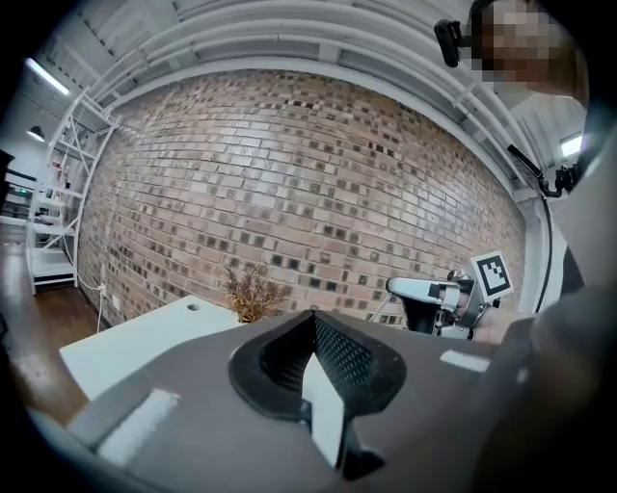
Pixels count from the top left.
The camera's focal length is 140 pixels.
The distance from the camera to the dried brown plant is 40 cm.
